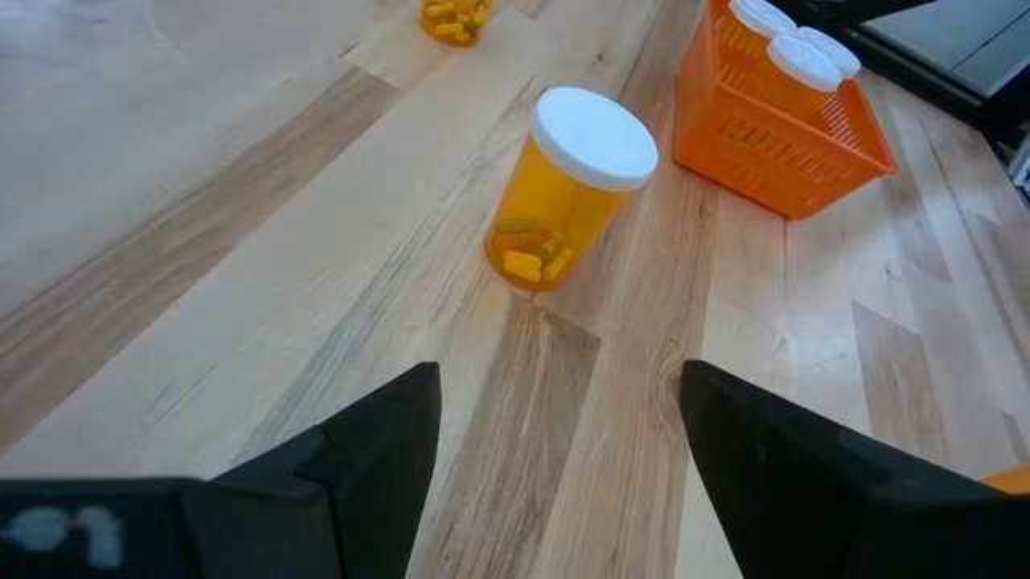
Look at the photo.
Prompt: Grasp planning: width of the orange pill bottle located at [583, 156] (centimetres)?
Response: ~4.0 cm

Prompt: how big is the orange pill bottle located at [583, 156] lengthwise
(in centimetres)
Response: ~7.7 cm

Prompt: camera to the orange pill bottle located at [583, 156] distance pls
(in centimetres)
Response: ~16.1 cm

